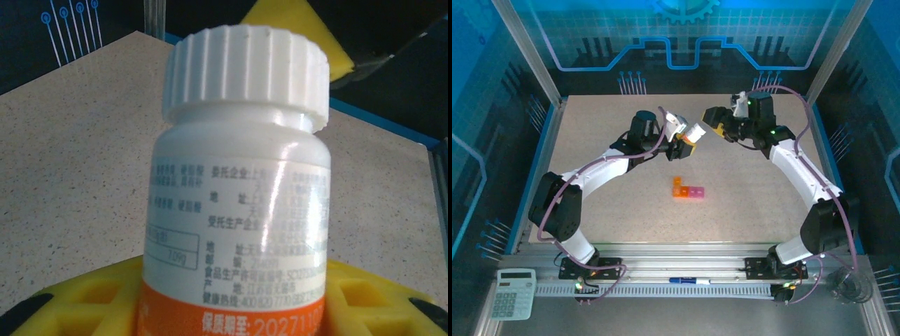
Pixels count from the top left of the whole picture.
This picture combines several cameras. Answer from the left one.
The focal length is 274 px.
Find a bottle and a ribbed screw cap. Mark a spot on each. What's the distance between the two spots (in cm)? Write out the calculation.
Bottle: at (238, 211), depth ~ 5.4 cm
Ribbed screw cap: at (245, 70), depth ~ 5.9 cm
Gap across the image ~ 3.0 cm
Depth gap = 5.9 - 5.4 = 0.5 cm
Straight-line distance = sqrt(gap across the image**2 + depth gap**2) = sqrt(3.0**2 + 0.5**2) = 3.0 cm
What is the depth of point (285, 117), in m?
0.06
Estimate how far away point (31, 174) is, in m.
0.34
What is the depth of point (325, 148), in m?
0.07
